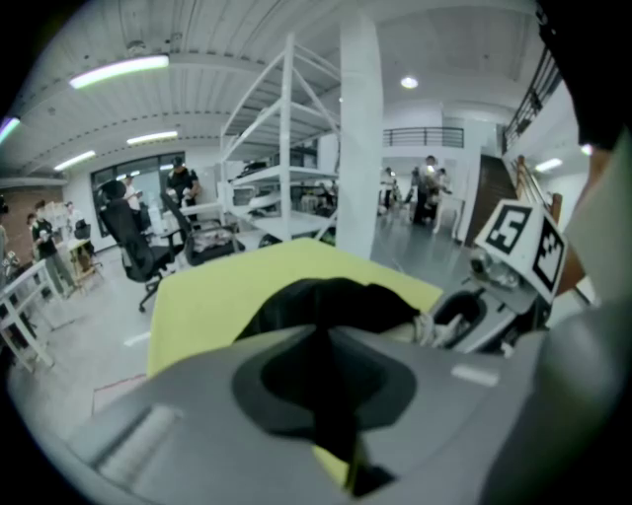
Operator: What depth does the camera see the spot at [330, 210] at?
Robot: Approximately 170.6 centimetres.
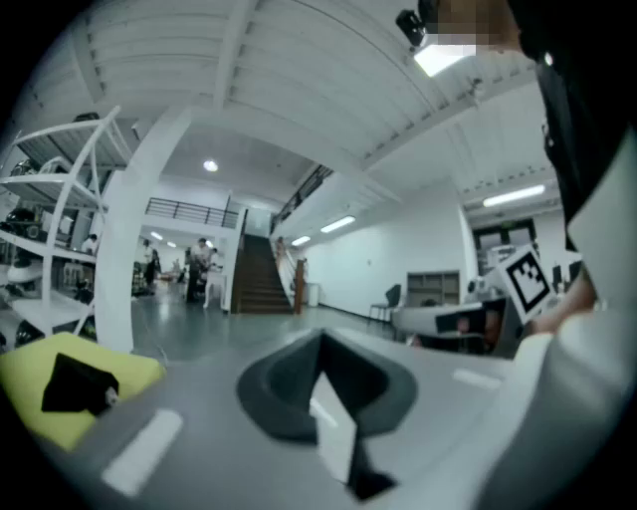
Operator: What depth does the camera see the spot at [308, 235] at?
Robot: Approximately 581.1 centimetres.
